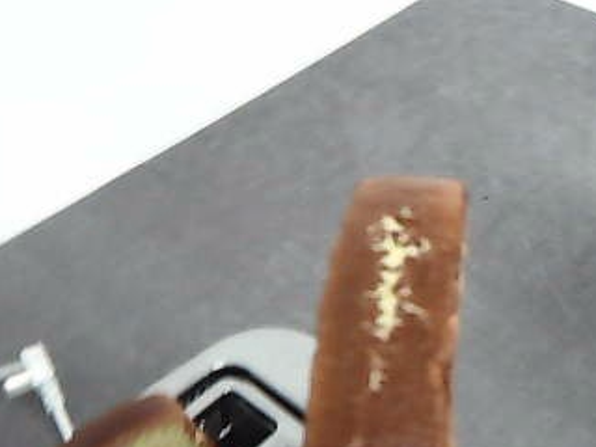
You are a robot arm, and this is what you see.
How far does the camera sit from the bread seen at x=382, y=406, in meters? Just the number.
Answer:
0.09
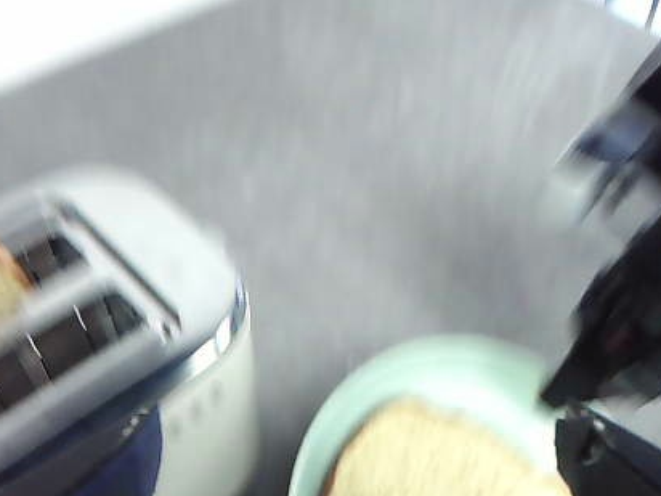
How far does the camera sit from the spot at pixel x=299, y=376, in meters? Just the number.
Answer:
0.54
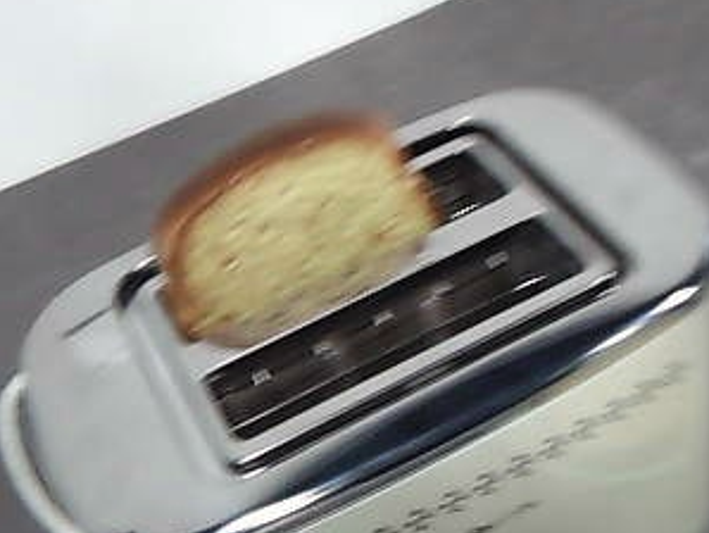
How far does the camera sit from the dark slice seen at x=293, y=224, in meters? Just the number.
Answer:
0.40
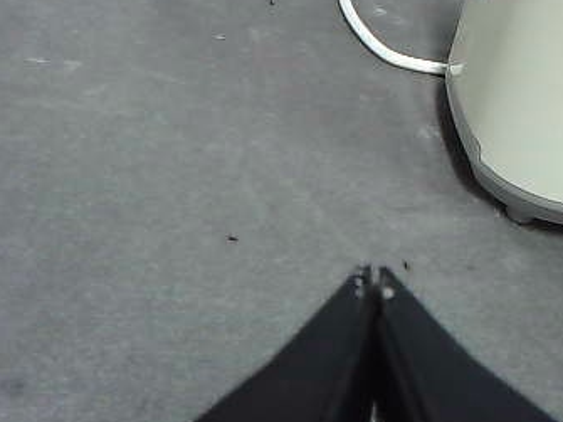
How far does the camera sit from the spot at pixel x=29, y=406, in meters? Just the number.
Answer:
0.25
